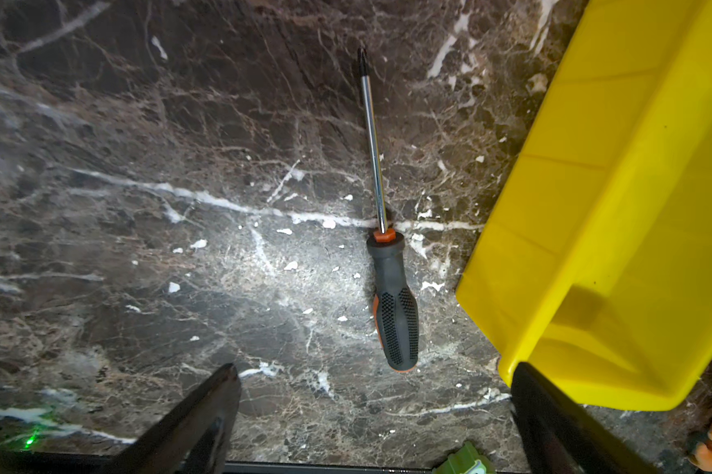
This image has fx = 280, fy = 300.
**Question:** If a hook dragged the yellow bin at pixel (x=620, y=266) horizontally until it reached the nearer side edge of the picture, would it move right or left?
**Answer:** Right

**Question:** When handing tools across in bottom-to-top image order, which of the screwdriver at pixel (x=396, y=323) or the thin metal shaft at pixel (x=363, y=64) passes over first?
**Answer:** The screwdriver

